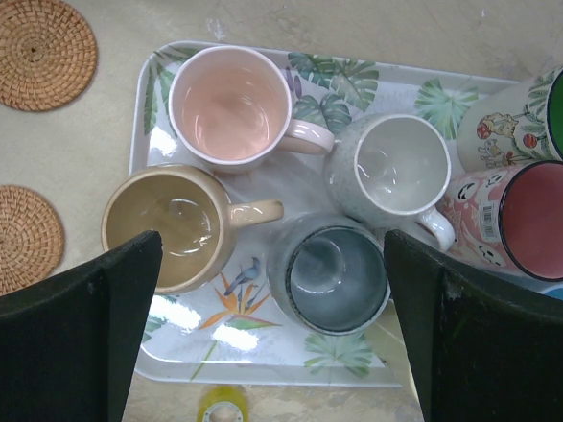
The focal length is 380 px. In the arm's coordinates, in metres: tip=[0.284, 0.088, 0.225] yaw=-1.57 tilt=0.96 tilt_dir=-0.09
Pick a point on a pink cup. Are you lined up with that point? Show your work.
Pink cup: pixel (510, 215)
Going straight down, the gripper lands at: (252, 229)
Error right in the image ~ 0.238 m
Error up in the image ~ 0.009 m
Image right, in the arm's axes = (cos(yaw), sin(yaw)) = (cos(-1.57), sin(-1.57)) = (0.001, -1.000)
Image up, in the arm's axes = (-sin(yaw), cos(yaw)) = (1.000, 0.001)
Move = error right * image right + error up * image up = 0.238 * (0.001, -1.000) + 0.009 * (1.000, 0.001) = (0.009, -0.238) m
New position = tip + move = (0.284, 0.088) + (0.009, -0.238) = (0.293, -0.150) m
Distance to move = sqrt(0.009**2 + (-0.238)**2) = 0.238 m
Lined up (within 0.02 m)? 0.238 >= 0.02, so no
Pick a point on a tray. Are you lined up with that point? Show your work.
Tray: pixel (205, 336)
Going straight down, the gripper lands at: (252, 229)
Error right in the image ~ -0.039 m
Error up in the image ~ -0.100 m
Image right, in the arm's axes = (cos(yaw), sin(yaw)) = (cos(-1.57), sin(-1.57)) = (0.001, -1.000)
Image up, in the arm's axes = (-sin(yaw), cos(yaw)) = (1.000, 0.001)
Move = error right * image right + error up * image up = -0.039 * (0.001, -1.000) + (-0.100) * (1.000, 0.001) = (-0.100, 0.039) m
New position = tip + move = (0.284, 0.088) + (-0.100, 0.039) = (0.184, 0.127) m
Distance to move = sqrt((-0.100)**2 + 0.039**2) = 0.107 m
Lined up (within 0.02 m)? 0.107 >= 0.02, so no
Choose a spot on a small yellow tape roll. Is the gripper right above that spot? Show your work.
Small yellow tape roll: pixel (221, 398)
Going straight down, the gripper lands at: (252, 229)
Error right in the image ~ -0.025 m
Error up in the image ~ -0.156 m
Image right, in the arm's axes = (cos(yaw), sin(yaw)) = (cos(-1.57), sin(-1.57)) = (0.001, -1.000)
Image up, in the arm's axes = (-sin(yaw), cos(yaw)) = (1.000, 0.001)
Move = error right * image right + error up * image up = -0.025 * (0.001, -1.000) + (-0.156) * (1.000, 0.001) = (-0.156, 0.025) m
New position = tip + move = (0.284, 0.088) + (-0.156, 0.025) = (0.128, 0.113) m
Distance to move = sqrt((-0.156)**2 + 0.025**2) = 0.158 m
Lined up (within 0.02 m)? 0.158 >= 0.02, so no
